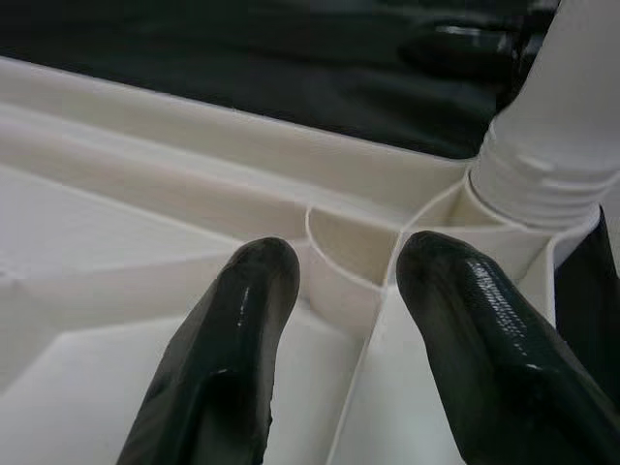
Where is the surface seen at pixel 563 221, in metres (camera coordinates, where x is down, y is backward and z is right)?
(-0.004, -0.157, 0.101)

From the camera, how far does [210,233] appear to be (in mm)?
180

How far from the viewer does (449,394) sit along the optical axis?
0.072m

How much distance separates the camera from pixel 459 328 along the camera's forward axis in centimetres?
6.7

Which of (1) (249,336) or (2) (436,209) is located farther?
(2) (436,209)

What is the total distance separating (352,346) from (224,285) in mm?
81

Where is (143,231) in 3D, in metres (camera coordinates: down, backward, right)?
(0.000, -0.183, -0.079)

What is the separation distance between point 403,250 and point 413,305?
0.048 ft

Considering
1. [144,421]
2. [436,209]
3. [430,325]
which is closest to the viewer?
[144,421]

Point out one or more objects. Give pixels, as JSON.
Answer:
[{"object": "curved rib", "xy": [354, 242]}]

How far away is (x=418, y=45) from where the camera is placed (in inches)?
11.78

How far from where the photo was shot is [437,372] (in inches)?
3.06

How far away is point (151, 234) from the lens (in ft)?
0.595

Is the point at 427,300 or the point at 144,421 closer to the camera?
the point at 144,421

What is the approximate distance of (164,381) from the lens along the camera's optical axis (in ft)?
0.197

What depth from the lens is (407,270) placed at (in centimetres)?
9.6

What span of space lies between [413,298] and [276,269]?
0.111 feet
